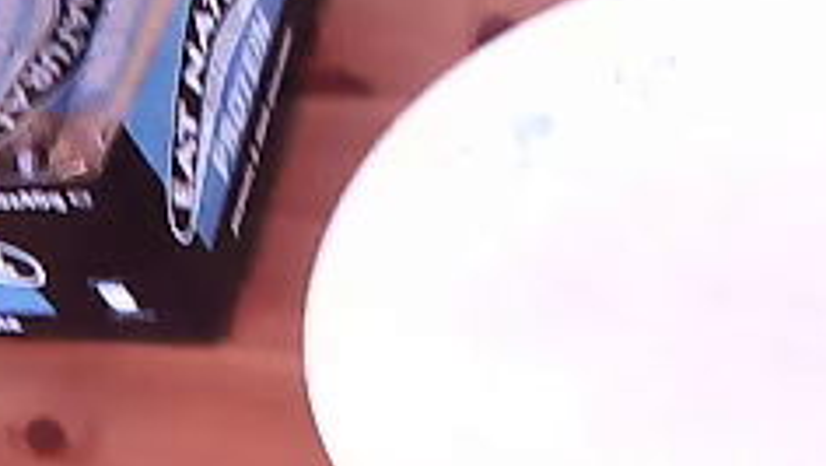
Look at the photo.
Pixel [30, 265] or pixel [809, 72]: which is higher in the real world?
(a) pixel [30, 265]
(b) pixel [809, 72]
a

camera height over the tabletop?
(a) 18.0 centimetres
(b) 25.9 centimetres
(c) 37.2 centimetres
c

